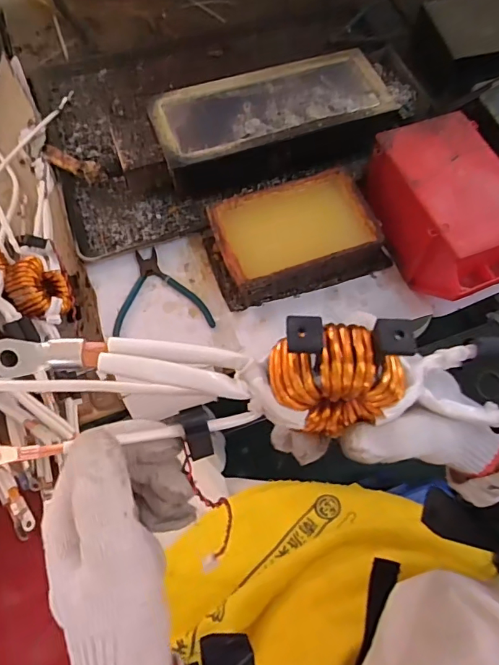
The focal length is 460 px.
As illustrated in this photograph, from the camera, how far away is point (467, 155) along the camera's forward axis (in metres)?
0.56

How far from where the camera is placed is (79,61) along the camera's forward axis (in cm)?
80.1

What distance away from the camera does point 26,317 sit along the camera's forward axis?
22.19 inches

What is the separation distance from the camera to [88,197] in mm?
686

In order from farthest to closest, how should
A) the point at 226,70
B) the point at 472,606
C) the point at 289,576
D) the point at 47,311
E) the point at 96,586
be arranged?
the point at 226,70, the point at 47,311, the point at 289,576, the point at 472,606, the point at 96,586

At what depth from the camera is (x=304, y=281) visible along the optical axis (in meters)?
0.59

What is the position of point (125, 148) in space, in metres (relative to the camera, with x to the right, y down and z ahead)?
(-0.168, -0.254, 0.633)

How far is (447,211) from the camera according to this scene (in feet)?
1.73

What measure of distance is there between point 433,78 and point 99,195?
1.987 ft

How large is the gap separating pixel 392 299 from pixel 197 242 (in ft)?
0.92

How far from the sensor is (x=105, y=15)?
85.8 cm

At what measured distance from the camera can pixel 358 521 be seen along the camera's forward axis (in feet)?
1.60

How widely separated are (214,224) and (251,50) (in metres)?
0.43

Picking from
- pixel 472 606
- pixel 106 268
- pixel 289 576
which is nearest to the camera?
pixel 472 606

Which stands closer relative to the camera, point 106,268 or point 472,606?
point 472,606

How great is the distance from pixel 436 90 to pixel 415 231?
0.41 meters

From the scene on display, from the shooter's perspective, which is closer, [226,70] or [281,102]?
[281,102]

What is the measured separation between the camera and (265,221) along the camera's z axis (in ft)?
1.98

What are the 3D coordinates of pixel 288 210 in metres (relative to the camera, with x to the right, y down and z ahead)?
(0.052, -0.163, 0.599)

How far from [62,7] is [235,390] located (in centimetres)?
89.0

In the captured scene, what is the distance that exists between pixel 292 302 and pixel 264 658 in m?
0.38

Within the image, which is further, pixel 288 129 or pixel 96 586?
pixel 288 129

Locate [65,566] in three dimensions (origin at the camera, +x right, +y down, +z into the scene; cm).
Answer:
(-8.7, 11.2, 23.6)
